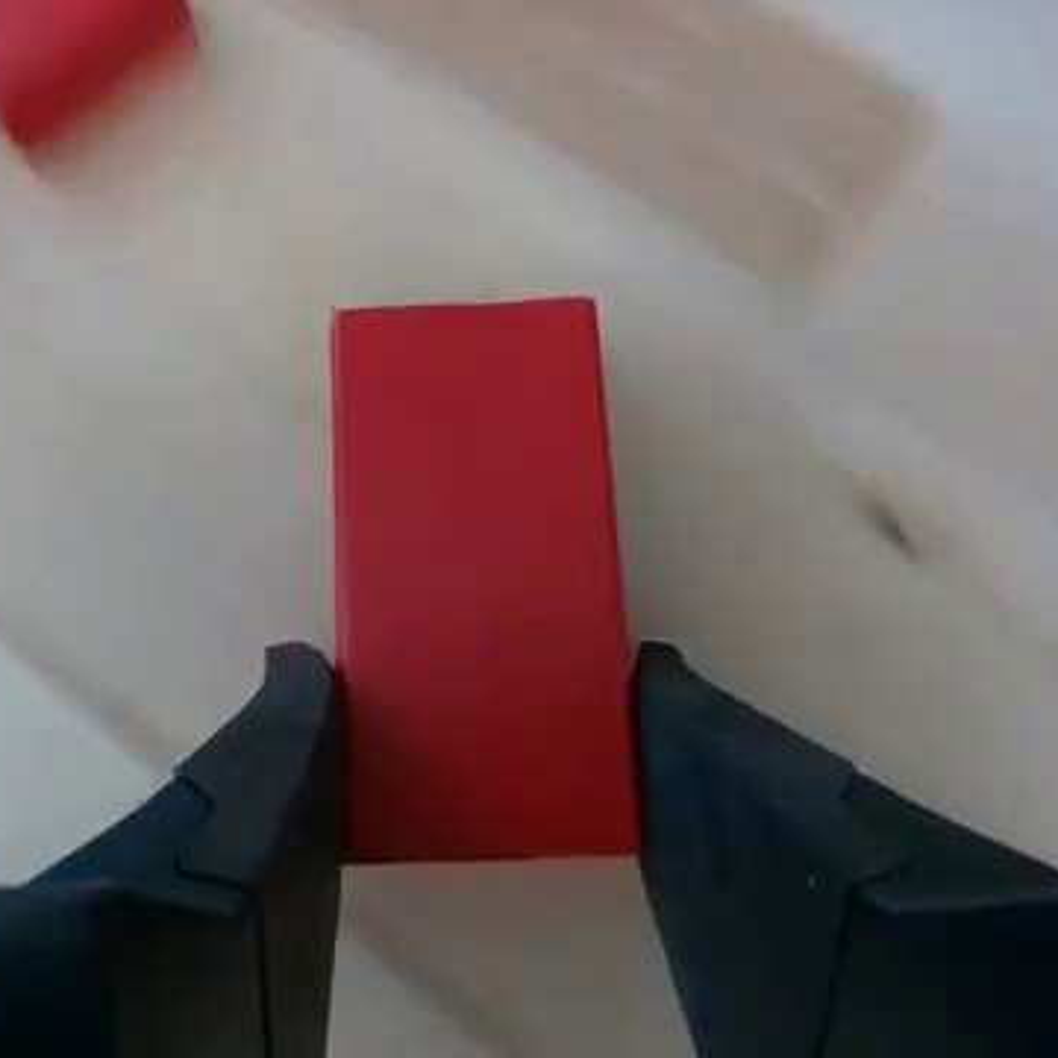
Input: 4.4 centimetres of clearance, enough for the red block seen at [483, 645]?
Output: yes
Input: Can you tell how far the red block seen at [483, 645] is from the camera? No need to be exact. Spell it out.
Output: nine centimetres
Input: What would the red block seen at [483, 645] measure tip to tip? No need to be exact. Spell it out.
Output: six centimetres
